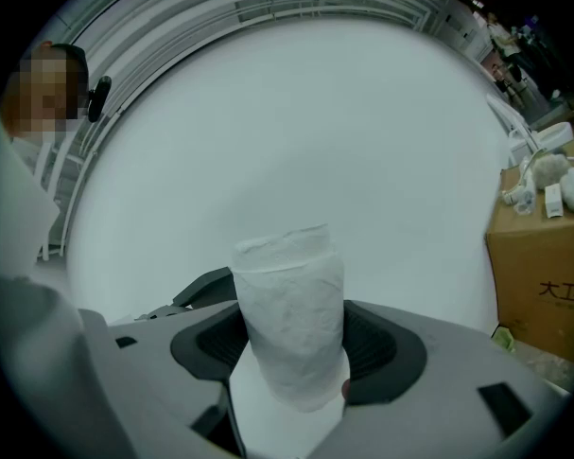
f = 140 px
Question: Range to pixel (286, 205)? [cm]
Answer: 33.5 cm

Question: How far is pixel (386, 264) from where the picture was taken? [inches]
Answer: 12.0 in

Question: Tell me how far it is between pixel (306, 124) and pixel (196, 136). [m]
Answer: 0.368 m

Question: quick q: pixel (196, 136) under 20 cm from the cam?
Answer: No

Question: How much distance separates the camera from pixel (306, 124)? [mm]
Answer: 352 mm

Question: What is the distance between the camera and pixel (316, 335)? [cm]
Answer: 8.2 cm

